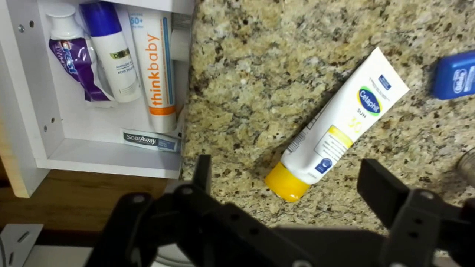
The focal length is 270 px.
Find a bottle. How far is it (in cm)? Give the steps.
Pixel: (101, 19)
Endpoints: (98, 55), (127, 45)
Span in pixels = sqrt((127 - 98)^2 + (55 - 45)^2) = 31 px
Physical span: about 3.4 cm
Distance = focal length * physical span / span in pixels = 270 * 3.4 / 31 = 29.6 cm
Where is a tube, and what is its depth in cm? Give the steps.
Pixel: (375, 87)
Endpoints: (272, 190), (393, 68)
Span in pixels = sqrt((393 - 272)^2 + (190 - 68)^2) = 172 px
Physical span: about 16.3 cm
Distance = focal length * physical span / span in pixels = 270 * 16.3 / 172 = 25.6 cm
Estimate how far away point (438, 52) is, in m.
0.250
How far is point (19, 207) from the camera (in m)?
1.491
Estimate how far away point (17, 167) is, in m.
0.349
